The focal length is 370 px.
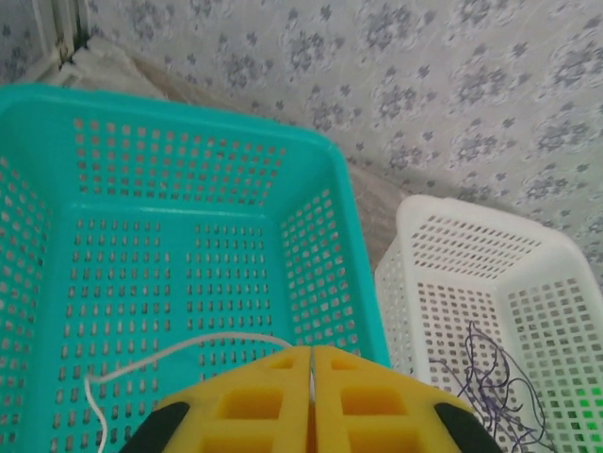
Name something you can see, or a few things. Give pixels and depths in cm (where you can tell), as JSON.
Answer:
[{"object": "single cream cable", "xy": [161, 355]}, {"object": "teal plastic basket", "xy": [330, 170], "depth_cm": 32.9}]

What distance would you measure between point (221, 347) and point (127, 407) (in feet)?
0.27

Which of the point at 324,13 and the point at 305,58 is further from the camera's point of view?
the point at 305,58

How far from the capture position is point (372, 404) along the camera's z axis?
7.1cm

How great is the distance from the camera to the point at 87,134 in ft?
0.89

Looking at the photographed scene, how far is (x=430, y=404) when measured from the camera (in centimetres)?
6.2

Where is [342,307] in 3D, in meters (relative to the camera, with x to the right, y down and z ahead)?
(0.029, 0.064, 0.294)

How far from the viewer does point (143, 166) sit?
309 millimetres

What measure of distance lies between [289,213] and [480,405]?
29.2 centimetres

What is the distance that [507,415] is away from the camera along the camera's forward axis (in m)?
0.40

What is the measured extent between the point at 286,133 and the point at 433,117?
0.20 meters

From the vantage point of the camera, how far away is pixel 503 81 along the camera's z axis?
37.3 cm

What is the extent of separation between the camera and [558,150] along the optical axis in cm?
42.4

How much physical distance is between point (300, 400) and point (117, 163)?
11.52 inches

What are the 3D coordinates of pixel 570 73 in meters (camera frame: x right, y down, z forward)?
(0.254, -0.148, 0.351)

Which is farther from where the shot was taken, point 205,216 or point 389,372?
point 205,216

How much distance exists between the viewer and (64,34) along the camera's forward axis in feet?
1.35
